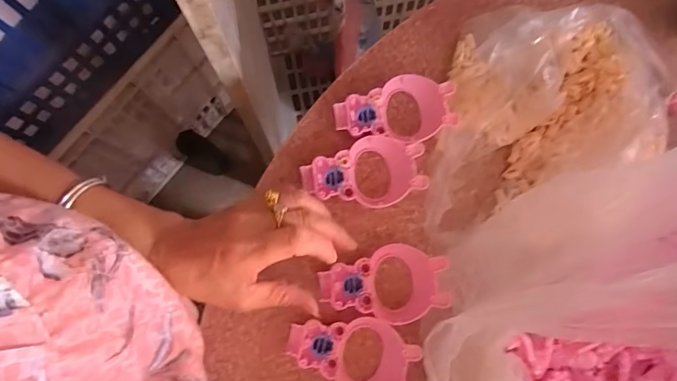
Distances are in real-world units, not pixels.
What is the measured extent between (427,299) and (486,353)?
0.06m

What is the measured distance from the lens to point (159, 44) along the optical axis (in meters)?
0.76

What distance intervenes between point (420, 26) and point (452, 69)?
55mm

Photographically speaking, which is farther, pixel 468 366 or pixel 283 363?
pixel 283 363

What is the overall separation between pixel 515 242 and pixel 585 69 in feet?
0.59

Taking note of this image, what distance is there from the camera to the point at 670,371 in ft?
1.08

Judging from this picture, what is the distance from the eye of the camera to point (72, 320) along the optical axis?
22.3 cm

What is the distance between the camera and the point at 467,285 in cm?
32.7

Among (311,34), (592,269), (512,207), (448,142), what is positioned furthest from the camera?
(311,34)

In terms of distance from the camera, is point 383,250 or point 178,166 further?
point 178,166

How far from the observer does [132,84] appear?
0.76m

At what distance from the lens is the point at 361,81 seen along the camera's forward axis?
388 mm

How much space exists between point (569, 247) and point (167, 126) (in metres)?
0.92

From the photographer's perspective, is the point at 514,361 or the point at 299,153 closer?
the point at 514,361

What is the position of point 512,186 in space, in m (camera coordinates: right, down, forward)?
(0.149, -0.003, 0.359)

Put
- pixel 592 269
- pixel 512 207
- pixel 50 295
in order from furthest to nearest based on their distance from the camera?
pixel 512 207
pixel 592 269
pixel 50 295

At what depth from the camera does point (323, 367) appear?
0.33 m

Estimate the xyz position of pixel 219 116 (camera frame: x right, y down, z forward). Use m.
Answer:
(-0.329, -0.206, 1.154)

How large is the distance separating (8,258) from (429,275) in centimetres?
26.8

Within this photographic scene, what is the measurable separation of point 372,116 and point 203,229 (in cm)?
17.3

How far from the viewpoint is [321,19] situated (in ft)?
3.66

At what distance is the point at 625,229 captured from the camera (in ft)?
0.93

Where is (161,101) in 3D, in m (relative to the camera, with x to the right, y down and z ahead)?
(-0.387, -0.196, 0.912)
